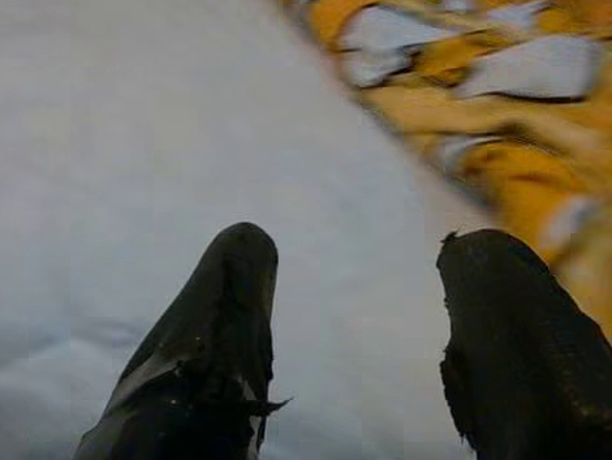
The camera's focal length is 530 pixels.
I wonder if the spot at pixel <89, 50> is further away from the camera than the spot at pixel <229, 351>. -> yes
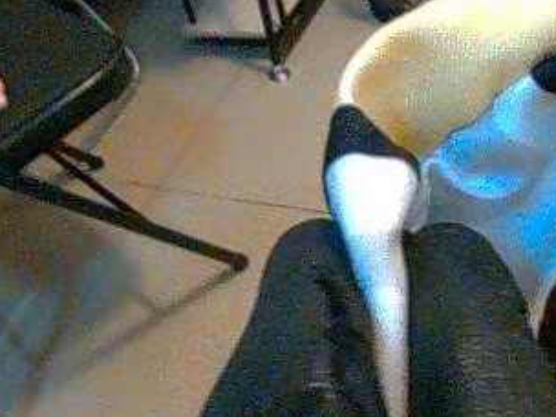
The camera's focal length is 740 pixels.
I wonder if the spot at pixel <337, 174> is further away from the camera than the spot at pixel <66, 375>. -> no
